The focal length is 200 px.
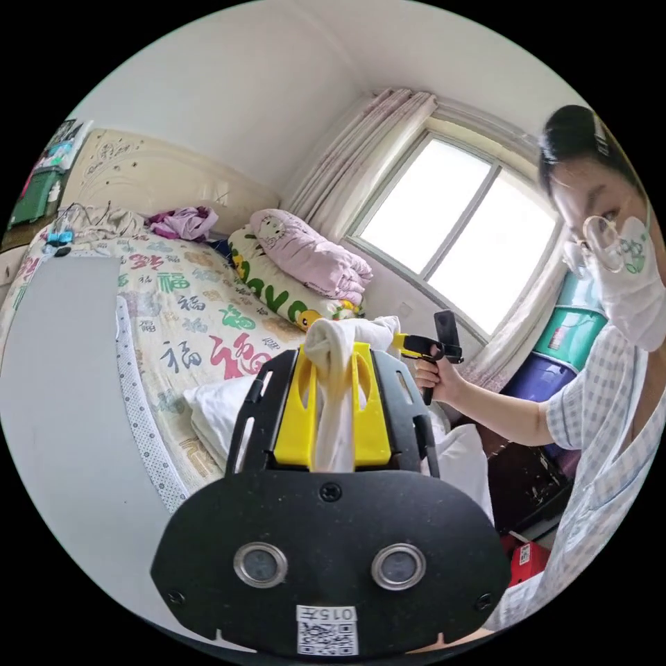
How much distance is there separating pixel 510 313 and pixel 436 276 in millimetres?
526

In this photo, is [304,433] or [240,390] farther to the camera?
[240,390]

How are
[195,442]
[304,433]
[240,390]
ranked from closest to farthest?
[304,433] → [195,442] → [240,390]

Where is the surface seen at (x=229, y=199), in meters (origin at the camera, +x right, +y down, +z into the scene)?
(-0.715, -0.954, 1.002)

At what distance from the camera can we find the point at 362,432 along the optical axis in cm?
6.9

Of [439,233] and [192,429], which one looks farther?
[439,233]

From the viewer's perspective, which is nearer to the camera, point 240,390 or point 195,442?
point 195,442

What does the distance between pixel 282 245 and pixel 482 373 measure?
43.44 inches

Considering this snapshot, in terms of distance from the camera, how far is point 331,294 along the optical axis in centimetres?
73.3

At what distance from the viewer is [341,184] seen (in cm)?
100.4

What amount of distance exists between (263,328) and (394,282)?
781 mm

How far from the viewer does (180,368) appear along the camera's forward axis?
1.051ft

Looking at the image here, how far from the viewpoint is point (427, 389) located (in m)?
0.335

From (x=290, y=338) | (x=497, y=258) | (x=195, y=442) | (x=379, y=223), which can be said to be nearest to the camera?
(x=195, y=442)

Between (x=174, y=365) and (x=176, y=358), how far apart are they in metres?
0.021

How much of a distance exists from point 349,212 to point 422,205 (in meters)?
0.538

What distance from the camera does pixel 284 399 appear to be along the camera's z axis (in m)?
0.081

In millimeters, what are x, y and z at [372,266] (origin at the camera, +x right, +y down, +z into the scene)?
(218, -435, 1097)

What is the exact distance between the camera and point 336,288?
73.5 centimetres

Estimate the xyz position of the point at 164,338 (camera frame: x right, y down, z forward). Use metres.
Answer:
(-0.389, -0.005, 0.344)

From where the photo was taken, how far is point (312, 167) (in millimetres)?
1084

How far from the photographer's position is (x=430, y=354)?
306 mm

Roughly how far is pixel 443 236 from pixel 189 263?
1.434 m
